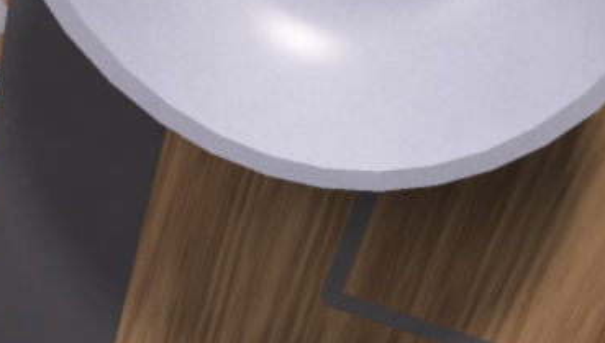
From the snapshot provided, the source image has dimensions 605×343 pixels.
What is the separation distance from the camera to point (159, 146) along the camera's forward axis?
0.149 metres

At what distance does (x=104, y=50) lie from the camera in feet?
0.384

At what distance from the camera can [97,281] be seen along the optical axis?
0.527ft

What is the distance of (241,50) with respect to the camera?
128 millimetres
